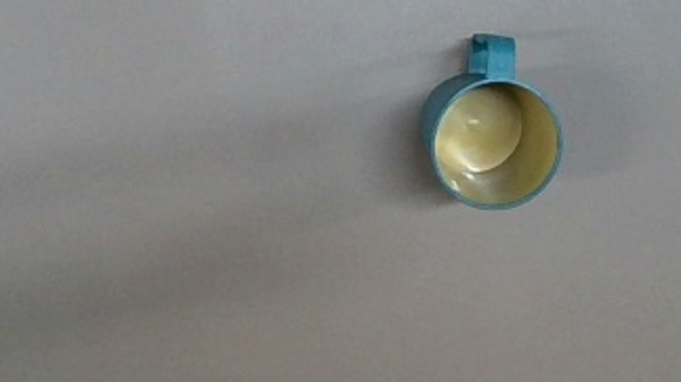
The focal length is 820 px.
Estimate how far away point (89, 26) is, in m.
0.599
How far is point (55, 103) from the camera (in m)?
0.608
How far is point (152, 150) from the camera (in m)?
0.610
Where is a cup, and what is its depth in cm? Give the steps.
Pixel: (488, 126)
Opposite edges: (456, 75), (528, 201)
Size in the image = sqrt((528 - 456)^2 + (201 - 75)^2) = 145 px
Real size ≈ 9.9 cm
Depth = focal length * real size / size in the image = 820 * 9.9 / 145 = 56.0 cm
